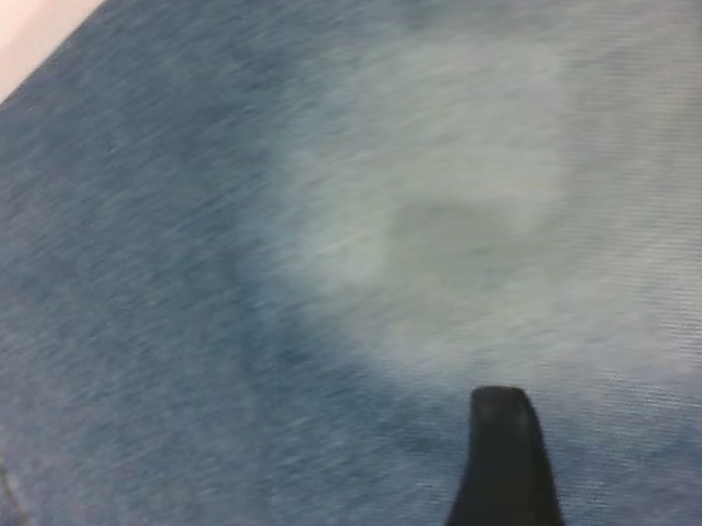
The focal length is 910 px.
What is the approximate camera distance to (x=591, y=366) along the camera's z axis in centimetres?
20.2

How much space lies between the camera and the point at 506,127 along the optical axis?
0.641ft

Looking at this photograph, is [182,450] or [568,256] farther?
[182,450]

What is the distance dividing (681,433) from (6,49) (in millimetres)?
181

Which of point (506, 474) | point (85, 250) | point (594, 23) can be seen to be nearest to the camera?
point (506, 474)

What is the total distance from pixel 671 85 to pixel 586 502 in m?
0.09

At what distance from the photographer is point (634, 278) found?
0.20m

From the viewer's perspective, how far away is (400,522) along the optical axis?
222 millimetres

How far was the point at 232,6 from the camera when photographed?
205 mm

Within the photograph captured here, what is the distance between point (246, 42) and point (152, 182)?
0.04 meters

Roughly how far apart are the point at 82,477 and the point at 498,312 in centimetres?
12.0

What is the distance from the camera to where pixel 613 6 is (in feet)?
0.62

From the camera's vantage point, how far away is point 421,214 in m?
0.20

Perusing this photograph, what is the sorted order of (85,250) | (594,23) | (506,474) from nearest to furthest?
(506,474), (594,23), (85,250)

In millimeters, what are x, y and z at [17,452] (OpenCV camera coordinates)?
(-88, 50, 247)

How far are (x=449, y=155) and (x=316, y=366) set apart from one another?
0.06 meters

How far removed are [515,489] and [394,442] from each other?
122mm

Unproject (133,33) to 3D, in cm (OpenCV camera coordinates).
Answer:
(-5.0, -5.3, 21.2)

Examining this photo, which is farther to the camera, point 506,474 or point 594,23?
point 594,23

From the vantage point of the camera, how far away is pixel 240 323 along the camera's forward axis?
0.22 m

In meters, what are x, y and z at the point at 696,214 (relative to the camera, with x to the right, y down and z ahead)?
(0.074, -0.010, 0.193)

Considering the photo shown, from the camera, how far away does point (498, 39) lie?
19.3cm
